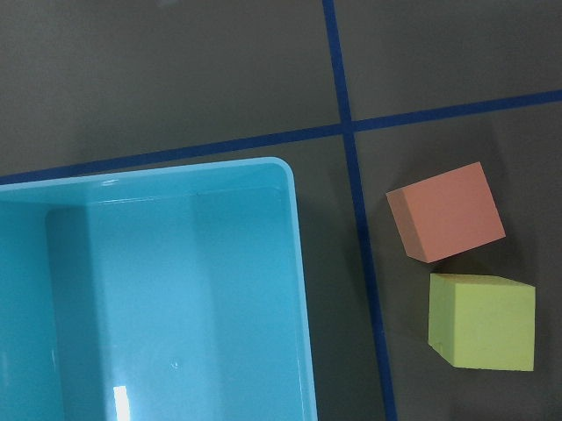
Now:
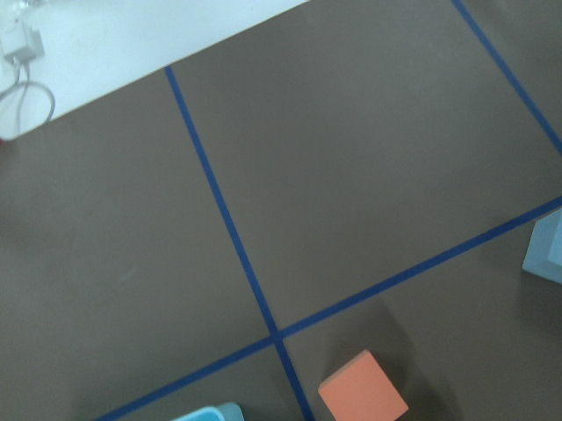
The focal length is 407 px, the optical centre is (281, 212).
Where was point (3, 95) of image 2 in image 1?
out of view
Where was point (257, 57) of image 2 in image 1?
out of view
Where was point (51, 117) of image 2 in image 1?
out of view
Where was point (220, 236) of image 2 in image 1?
out of view
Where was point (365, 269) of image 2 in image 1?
[483, 77]
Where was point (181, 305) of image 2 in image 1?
[236, 56]
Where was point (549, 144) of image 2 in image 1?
out of view
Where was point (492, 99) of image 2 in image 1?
out of view
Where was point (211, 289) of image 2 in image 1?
[280, 47]
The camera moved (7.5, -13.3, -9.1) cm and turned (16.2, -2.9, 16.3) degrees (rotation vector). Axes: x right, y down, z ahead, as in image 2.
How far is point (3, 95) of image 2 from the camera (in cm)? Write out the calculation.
In image 1: out of view, so can't triangulate
Depth ~ 60.8 cm
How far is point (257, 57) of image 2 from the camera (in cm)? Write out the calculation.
In image 1: out of view, so can't triangulate
Depth ~ 56.8 cm
